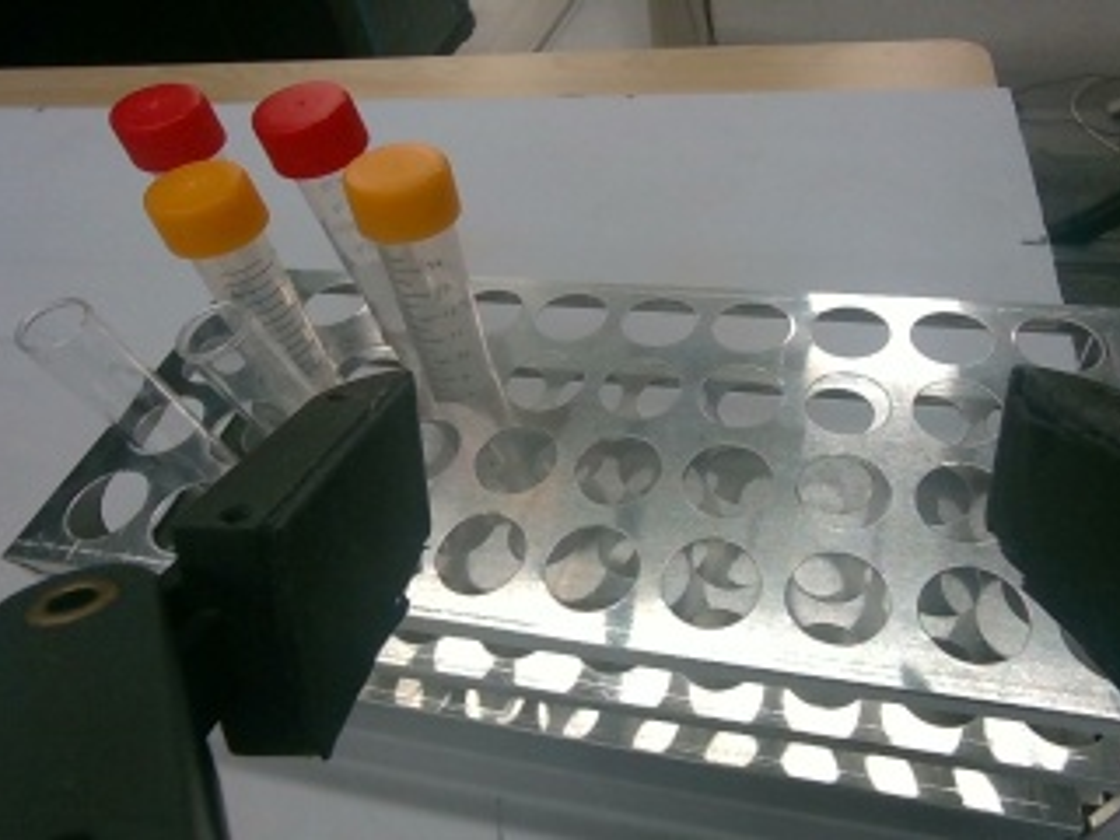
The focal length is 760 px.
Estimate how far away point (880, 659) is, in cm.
12.9
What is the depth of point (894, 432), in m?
0.16
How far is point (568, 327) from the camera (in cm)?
20.1
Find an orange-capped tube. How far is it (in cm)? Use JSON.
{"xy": [204, 201], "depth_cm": 15.1}
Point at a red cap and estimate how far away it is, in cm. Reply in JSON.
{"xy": [306, 117], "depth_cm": 15.5}
